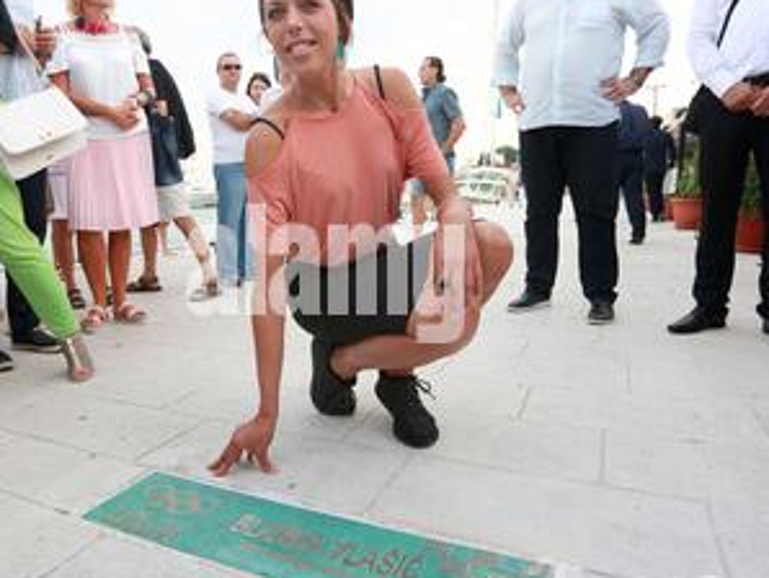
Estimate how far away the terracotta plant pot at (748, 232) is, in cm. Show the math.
Endpoints: (752, 211), (748, 254)
Physical size ≈ 35.9 cm
Size in pixels = √((752 − 748)² + (254 − 211)²) = 43 px
Focal length ≈ 610 px
Distance from the camera = focal length × physical size / size in pixels = 610 × 35.9 / 43 = 509.3 cm
